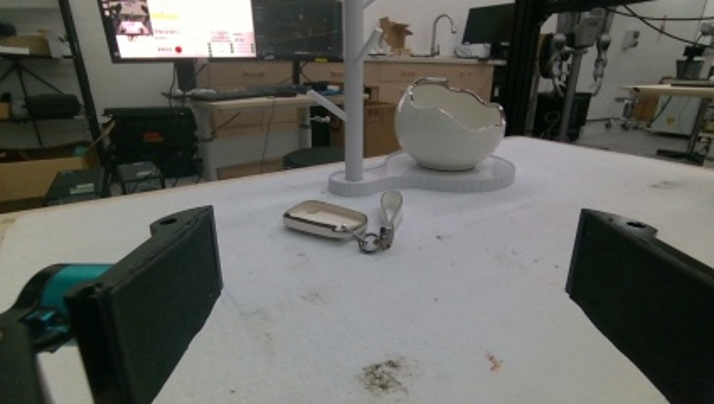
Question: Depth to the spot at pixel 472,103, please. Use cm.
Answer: Looks like 49.4 centimetres.

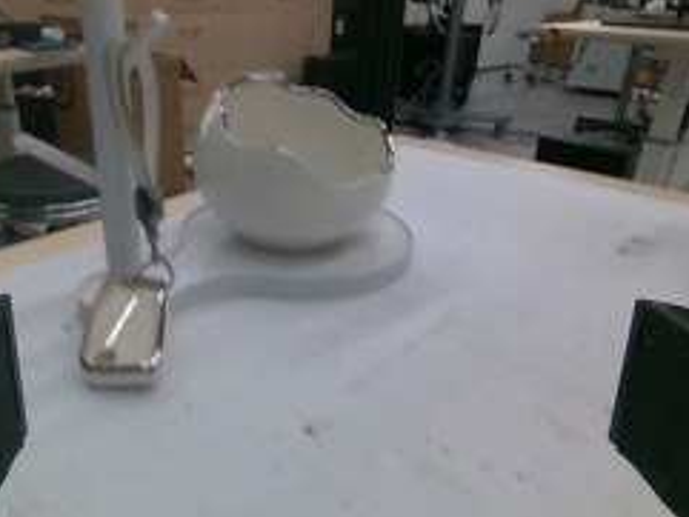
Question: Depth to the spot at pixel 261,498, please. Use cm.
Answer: Looks like 23.4 centimetres.

